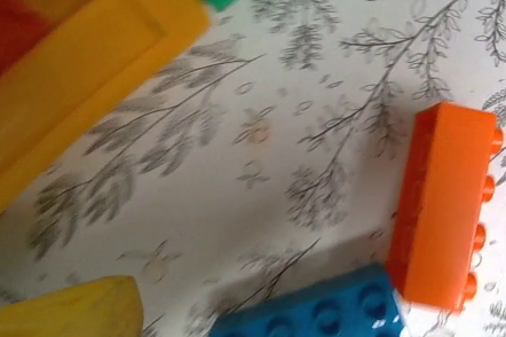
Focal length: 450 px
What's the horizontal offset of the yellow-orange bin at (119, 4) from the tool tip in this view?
6.0 centimeters left
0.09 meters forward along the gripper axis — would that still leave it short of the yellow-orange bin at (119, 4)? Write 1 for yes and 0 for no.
0
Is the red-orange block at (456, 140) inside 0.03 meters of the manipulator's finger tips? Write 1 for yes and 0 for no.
0
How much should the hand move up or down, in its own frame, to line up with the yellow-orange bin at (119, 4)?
4.9 centimeters up
